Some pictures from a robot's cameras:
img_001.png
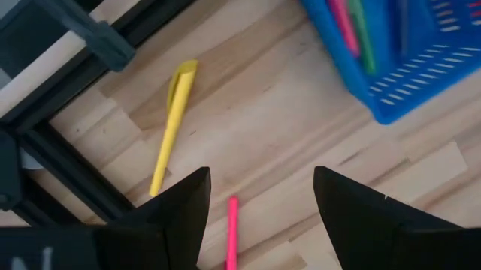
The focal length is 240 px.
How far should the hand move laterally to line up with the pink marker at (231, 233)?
left: 2.2 centimeters

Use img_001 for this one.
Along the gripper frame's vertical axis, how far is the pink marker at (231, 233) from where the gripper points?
down: 13.0 centimeters

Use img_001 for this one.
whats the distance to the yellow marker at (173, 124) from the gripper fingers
13.4 centimeters

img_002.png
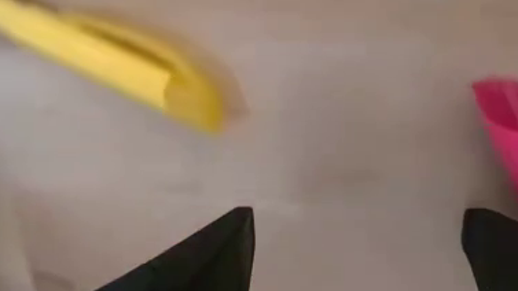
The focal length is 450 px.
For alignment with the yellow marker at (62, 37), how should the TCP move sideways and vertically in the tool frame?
left: 8.2 centimeters / up: 4.4 centimeters

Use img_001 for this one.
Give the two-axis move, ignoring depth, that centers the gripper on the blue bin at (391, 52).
right: 12.3 centimeters / up: 5.3 centimeters

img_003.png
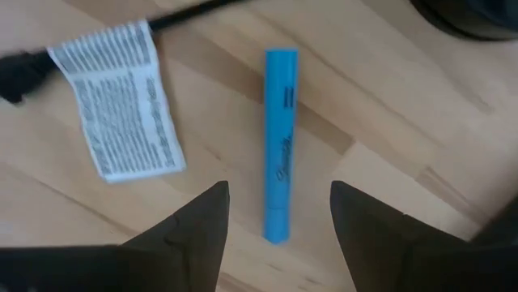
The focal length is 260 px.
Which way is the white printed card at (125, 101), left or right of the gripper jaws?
left

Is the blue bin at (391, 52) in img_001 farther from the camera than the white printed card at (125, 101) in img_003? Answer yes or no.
yes

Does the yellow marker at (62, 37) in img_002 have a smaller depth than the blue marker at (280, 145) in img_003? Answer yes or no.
yes

